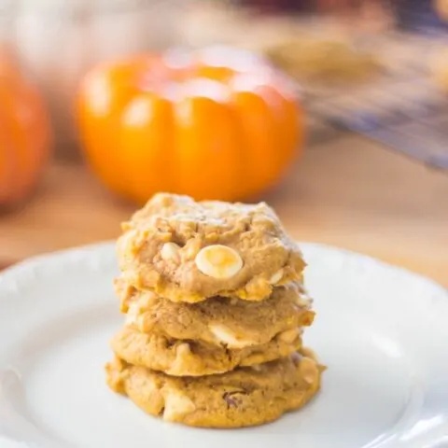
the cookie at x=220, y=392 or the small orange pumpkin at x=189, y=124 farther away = The small orange pumpkin.
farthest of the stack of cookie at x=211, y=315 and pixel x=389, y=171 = Pixel x=389, y=171.
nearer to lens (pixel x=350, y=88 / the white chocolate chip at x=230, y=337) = The white chocolate chip at x=230, y=337.
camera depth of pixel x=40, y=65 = 0.660 meters.
